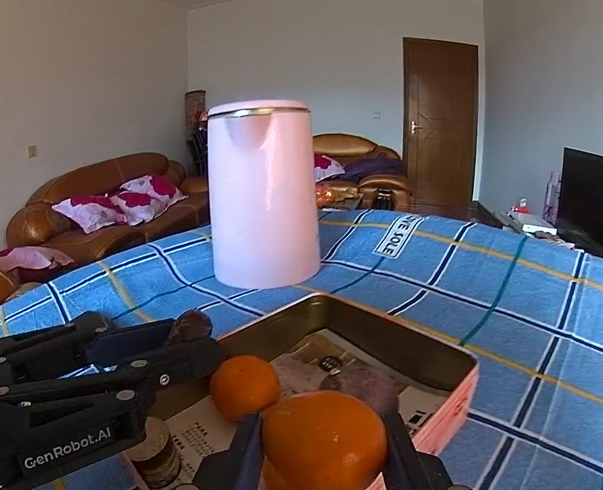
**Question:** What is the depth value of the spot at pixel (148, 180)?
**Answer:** 288.8 cm

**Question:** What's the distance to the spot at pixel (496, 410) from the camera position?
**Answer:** 21.7 cm

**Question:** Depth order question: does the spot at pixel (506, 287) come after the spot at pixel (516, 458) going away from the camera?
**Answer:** yes

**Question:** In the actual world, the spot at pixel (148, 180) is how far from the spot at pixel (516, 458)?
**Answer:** 313.1 cm

